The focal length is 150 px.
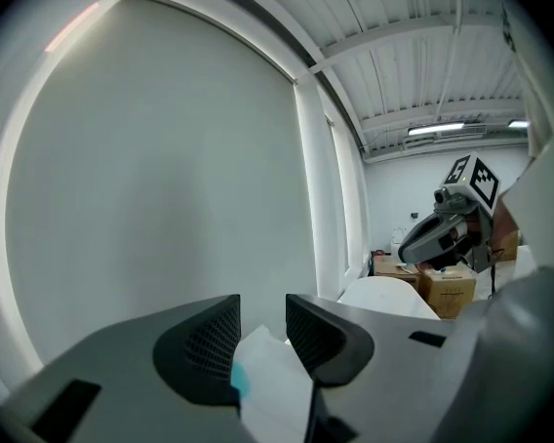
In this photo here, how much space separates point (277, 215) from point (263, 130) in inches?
19.54

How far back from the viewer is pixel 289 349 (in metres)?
0.37

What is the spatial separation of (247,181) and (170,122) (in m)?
0.39

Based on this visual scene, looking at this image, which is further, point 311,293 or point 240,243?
point 311,293

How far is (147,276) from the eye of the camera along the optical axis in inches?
12.32

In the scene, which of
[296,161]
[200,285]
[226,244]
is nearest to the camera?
[200,285]

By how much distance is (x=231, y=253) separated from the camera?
54.6 centimetres

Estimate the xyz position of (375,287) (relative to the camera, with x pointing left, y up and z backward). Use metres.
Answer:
(-0.928, -0.608, -1.171)

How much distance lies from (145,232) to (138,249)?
0.05 meters

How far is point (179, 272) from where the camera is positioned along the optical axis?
1.272ft

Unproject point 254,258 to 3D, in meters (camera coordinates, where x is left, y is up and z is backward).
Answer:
(0.101, -0.163, -0.636)

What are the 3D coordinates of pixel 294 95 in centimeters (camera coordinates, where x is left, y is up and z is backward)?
(-18.1, 123.5, -118.2)

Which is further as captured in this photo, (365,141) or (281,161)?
(365,141)

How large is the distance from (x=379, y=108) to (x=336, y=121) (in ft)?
3.39

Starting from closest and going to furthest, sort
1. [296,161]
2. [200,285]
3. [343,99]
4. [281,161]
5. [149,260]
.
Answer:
1. [149,260]
2. [200,285]
3. [281,161]
4. [296,161]
5. [343,99]

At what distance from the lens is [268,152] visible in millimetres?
785

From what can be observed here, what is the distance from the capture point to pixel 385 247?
144.97 inches

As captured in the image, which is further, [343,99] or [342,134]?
[342,134]

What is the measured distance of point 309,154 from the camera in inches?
46.12

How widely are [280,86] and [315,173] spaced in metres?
0.81

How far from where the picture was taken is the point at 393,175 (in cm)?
347.5

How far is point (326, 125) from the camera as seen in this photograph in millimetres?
1208

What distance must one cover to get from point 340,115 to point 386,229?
3.34 metres
